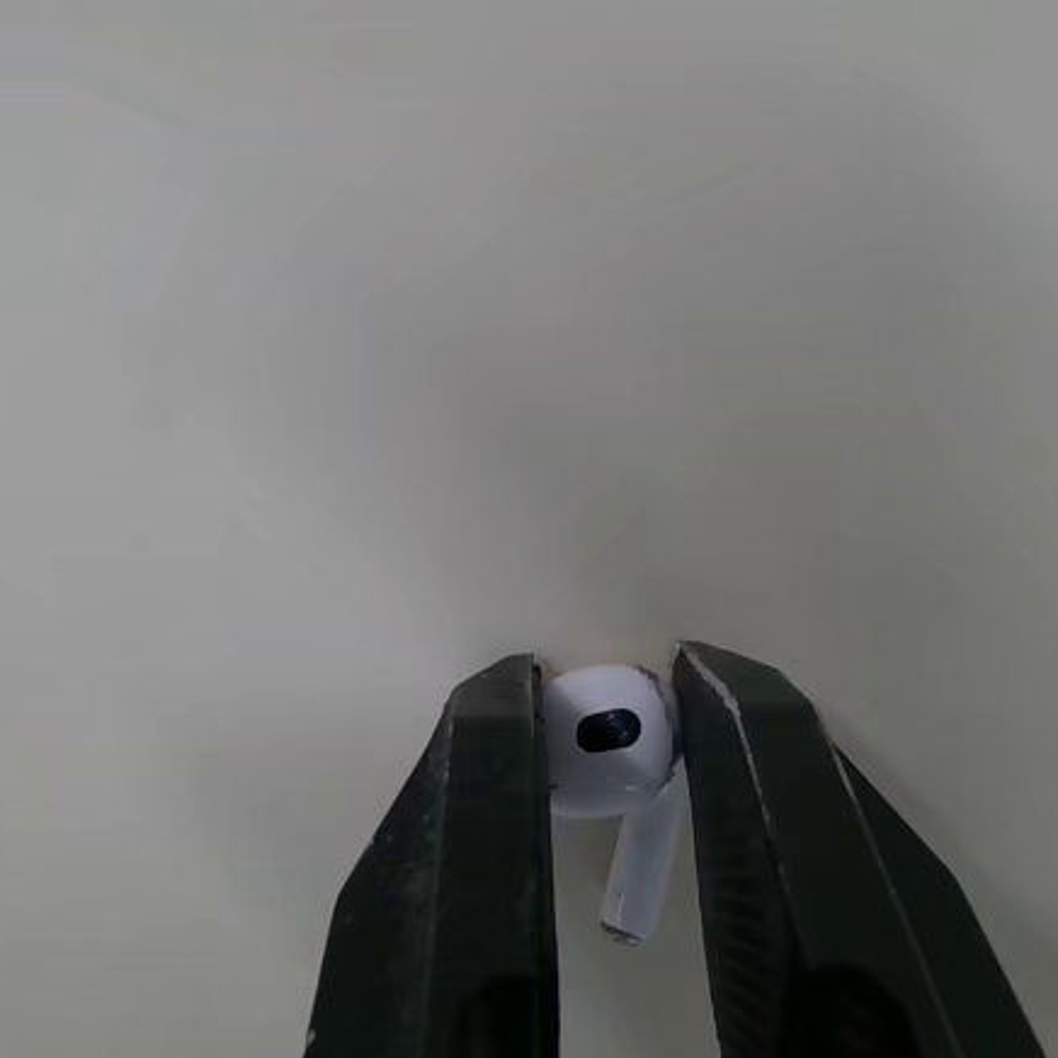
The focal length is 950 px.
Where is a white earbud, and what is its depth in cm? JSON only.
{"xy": [607, 714], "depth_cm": 9.7}
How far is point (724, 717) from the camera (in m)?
0.08
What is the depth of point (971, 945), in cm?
6.3
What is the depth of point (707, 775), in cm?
8.6
